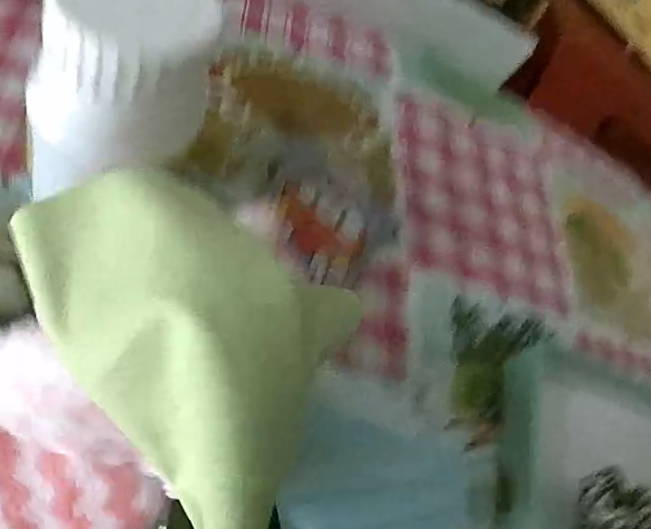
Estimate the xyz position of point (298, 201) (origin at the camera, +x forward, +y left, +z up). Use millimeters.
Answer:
(224, 10, 26)

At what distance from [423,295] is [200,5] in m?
0.168

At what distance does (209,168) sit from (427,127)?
0.142 meters

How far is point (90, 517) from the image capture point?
0.131 meters

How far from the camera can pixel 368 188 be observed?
0.276 metres

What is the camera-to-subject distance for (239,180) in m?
0.244

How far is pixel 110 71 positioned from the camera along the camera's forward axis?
0.127 m

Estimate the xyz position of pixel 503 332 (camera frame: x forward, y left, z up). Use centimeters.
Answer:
(27.6, -9.2, -3.1)

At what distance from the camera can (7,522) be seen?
0.422 ft

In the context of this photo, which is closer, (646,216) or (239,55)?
(239,55)

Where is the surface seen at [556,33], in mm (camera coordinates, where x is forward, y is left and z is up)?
(436, -210, 210)

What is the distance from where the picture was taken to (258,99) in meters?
0.270

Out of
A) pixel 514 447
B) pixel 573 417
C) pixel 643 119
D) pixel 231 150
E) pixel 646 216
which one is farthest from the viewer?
pixel 643 119

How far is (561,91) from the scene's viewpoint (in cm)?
46.0

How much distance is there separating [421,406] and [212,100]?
0.171 m

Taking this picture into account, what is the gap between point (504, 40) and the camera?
1.279ft

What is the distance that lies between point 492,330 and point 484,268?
0.114ft

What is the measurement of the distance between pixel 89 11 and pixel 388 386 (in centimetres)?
17.9

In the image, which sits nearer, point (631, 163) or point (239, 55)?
point (239, 55)

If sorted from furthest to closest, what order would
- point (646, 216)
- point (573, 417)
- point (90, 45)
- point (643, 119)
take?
1. point (643, 119)
2. point (646, 216)
3. point (573, 417)
4. point (90, 45)

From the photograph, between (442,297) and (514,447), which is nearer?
(514,447)

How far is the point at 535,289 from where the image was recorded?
0.304m

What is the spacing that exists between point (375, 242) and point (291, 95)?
0.293 feet
